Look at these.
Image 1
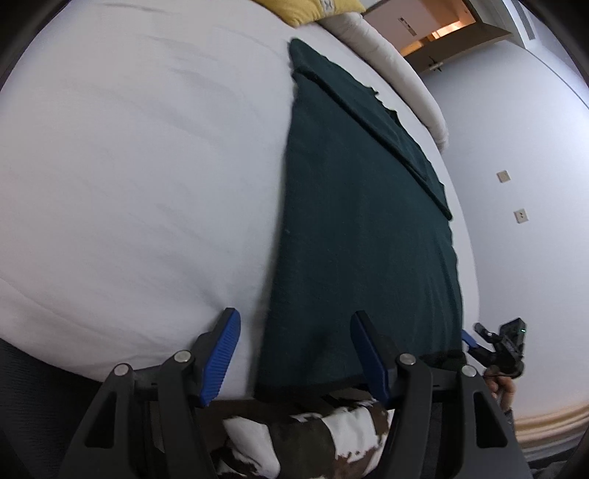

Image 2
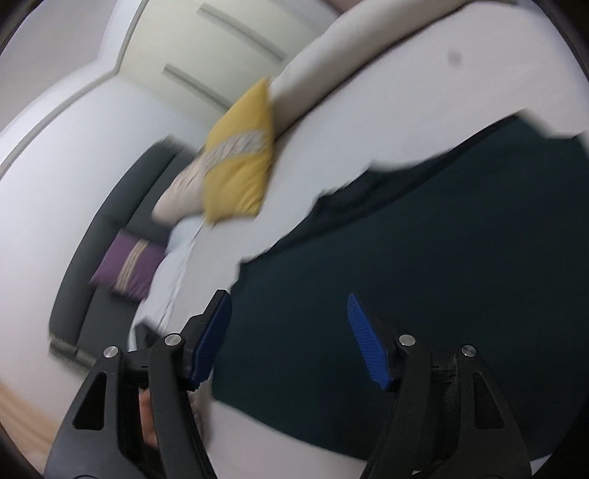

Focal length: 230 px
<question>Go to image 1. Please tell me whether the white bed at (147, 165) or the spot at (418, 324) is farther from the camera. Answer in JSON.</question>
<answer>{"value": "spot at (418, 324)"}</answer>
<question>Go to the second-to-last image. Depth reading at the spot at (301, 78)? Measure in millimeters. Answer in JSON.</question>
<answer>{"value_mm": 203}</answer>
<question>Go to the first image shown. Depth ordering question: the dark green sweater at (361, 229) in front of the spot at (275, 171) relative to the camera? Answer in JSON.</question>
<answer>{"value": false}</answer>
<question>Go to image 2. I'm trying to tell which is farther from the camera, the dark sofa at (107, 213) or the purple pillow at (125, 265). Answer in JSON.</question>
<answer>{"value": "dark sofa"}</answer>
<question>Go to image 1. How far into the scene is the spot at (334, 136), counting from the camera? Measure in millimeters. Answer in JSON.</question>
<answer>{"value_mm": 208}</answer>
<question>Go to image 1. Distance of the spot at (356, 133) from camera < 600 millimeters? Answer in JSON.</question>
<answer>{"value": true}</answer>
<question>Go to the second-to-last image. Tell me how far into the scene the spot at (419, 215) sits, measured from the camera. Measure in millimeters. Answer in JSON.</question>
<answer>{"value_mm": 301}</answer>
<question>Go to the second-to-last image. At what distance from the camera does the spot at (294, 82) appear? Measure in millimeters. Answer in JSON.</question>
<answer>{"value_mm": 206}</answer>
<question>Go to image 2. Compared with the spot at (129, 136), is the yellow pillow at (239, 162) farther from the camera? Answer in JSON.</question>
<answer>{"value": false}</answer>
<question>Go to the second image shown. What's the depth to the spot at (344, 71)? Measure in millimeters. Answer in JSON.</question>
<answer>{"value_mm": 498}</answer>
